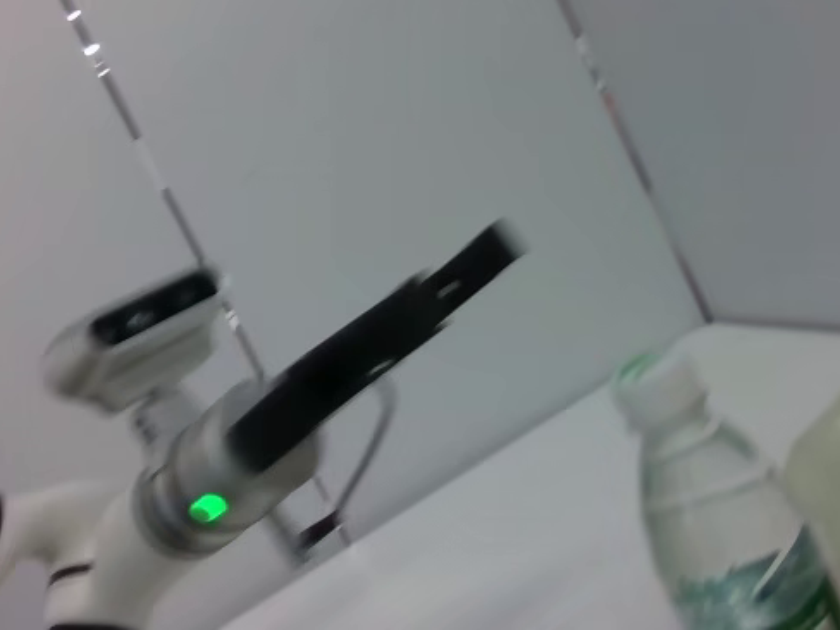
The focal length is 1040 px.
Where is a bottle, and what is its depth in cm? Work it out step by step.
Location: (737, 560)
Edge pixels: (647, 538), (775, 478)
Apparent size = √((775 - 647)² + (538 - 478)²) = 141 px
Physical size ≈ 5.4 cm
Distance = focal length × physical size / apparent size = 1040 × 5.4 / 141 = 39.8 cm
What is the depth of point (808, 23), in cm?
71.4
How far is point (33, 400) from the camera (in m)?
0.849
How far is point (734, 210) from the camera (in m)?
0.903
